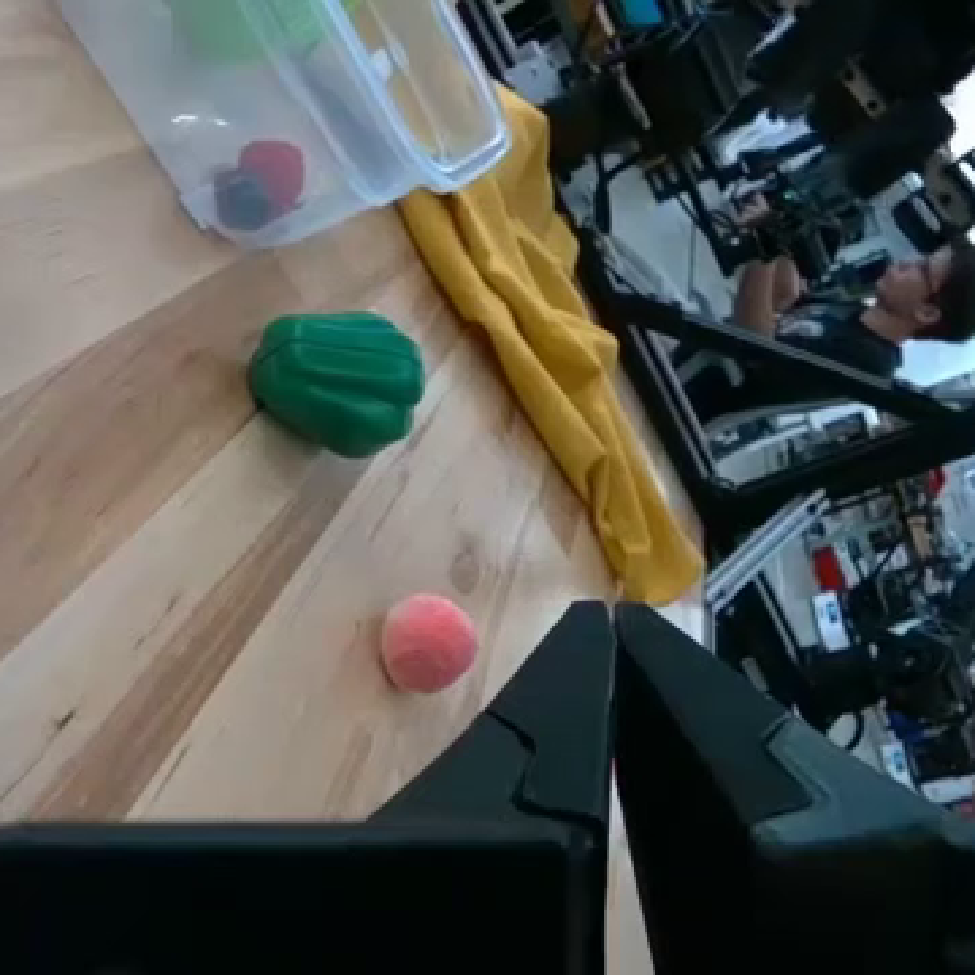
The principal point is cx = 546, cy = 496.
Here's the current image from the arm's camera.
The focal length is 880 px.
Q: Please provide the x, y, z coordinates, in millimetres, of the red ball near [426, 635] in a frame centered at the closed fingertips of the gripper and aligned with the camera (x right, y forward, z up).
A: (-51, 191, -28)
